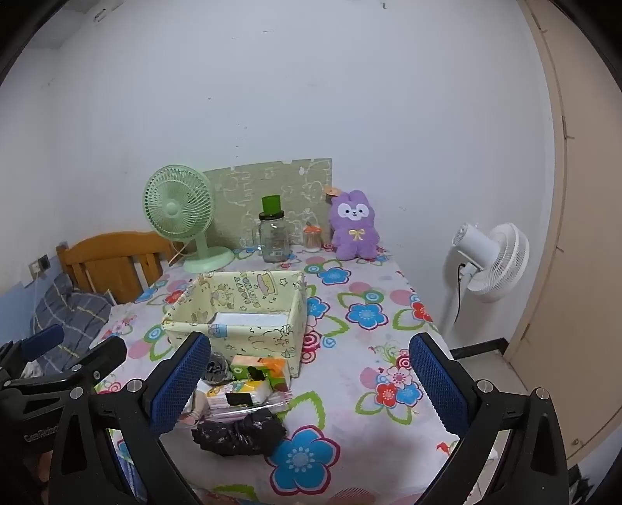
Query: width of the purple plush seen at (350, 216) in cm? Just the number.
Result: 12.0
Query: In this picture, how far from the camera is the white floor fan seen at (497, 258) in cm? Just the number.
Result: 58.3
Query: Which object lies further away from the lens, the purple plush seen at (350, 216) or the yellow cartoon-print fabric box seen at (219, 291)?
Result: purple plush
